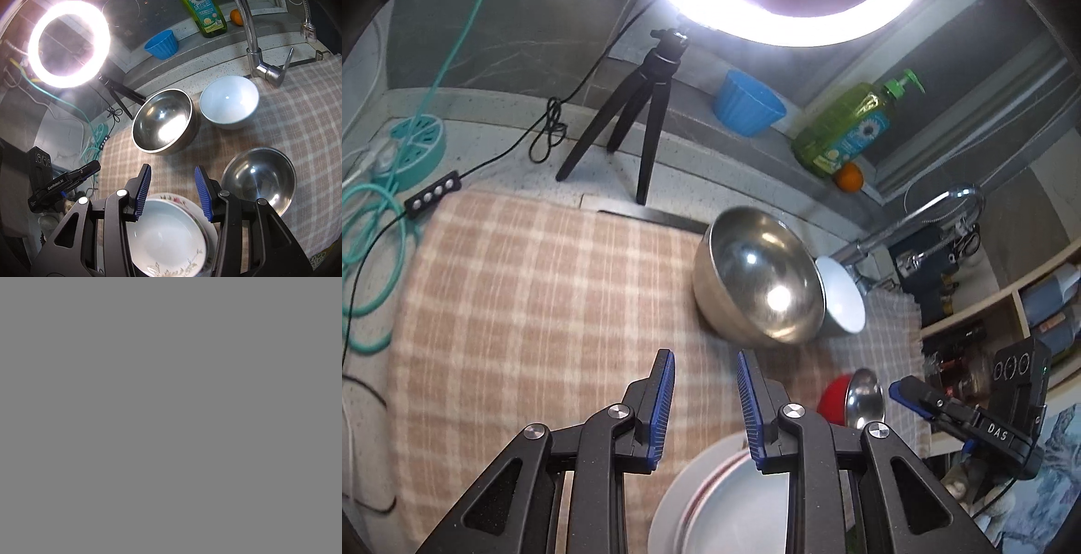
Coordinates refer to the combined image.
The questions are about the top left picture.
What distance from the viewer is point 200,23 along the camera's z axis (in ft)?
0.883

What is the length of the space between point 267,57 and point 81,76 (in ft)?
1.814

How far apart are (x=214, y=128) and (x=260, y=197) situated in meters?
0.161

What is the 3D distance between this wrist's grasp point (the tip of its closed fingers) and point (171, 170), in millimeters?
150

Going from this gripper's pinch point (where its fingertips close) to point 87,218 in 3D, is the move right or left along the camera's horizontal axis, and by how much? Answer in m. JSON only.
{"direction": "left", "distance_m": 0.047}

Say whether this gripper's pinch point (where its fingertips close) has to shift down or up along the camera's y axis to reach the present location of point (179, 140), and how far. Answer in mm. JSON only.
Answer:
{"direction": "up", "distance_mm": 27}

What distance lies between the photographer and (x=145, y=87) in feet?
1.487

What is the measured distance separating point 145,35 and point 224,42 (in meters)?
0.292

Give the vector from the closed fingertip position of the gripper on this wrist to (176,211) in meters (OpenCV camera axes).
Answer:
(0.006, 0.091, 0.063)

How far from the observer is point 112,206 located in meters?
0.061

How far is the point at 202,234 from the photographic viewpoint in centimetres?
14.4

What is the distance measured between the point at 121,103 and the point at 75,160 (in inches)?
16.41

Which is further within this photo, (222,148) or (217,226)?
(222,148)

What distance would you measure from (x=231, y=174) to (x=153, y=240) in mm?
211

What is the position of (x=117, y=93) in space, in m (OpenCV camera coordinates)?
(-0.218, -0.164, 0.479)

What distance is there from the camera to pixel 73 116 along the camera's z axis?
22.70 inches

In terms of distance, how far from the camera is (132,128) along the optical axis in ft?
0.941

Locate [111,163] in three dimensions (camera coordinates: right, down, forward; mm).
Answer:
(-204, 98, 402)

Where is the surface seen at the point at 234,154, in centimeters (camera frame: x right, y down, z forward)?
(11.1, 3.5, 21.6)

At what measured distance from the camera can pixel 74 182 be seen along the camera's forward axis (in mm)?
170

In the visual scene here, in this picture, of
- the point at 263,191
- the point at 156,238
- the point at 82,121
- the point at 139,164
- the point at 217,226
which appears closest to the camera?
the point at 263,191

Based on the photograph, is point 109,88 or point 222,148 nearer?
point 222,148

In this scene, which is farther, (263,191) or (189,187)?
(189,187)

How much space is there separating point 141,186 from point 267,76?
29.6 centimetres

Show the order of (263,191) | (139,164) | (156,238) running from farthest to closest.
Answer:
(139,164), (156,238), (263,191)

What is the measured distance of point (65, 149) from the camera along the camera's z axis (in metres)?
0.498

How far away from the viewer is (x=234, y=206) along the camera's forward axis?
0.060m
